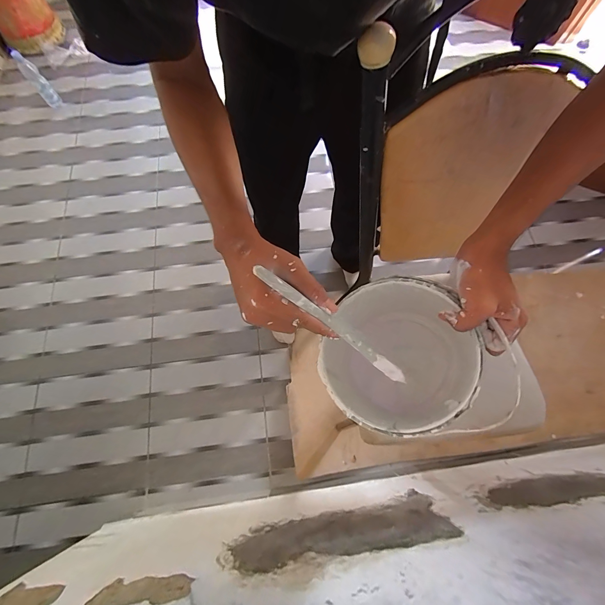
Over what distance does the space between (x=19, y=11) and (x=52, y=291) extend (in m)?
1.75

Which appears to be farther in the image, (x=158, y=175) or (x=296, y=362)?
(x=158, y=175)

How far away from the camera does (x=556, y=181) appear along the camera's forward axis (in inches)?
11.95

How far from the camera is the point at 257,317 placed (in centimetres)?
29.4

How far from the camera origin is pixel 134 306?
3.997 feet

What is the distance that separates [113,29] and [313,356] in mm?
995

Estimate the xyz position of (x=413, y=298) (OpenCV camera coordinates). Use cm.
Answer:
(20.5, -0.8, 54.9)

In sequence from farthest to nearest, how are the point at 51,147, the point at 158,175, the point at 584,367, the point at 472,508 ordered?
the point at 51,147
the point at 158,175
the point at 584,367
the point at 472,508

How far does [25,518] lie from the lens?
3.224 ft

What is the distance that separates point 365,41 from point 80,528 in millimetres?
1428

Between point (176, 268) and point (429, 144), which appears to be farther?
point (176, 268)

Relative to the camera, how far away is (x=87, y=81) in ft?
5.68

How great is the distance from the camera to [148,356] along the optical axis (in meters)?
1.14

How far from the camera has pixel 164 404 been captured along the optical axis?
1091 mm

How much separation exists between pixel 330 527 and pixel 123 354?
964mm

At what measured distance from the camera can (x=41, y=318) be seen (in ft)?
3.97

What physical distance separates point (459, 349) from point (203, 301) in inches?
38.89

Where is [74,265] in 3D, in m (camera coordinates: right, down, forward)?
(-0.990, -0.160, 1.284)

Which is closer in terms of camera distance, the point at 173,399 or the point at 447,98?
the point at 447,98

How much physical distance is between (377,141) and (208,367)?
97.7 cm

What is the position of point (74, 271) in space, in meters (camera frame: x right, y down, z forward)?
(-0.979, -0.133, 1.272)

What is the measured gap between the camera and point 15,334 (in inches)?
46.76

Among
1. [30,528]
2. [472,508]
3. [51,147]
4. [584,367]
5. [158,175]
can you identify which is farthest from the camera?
[51,147]
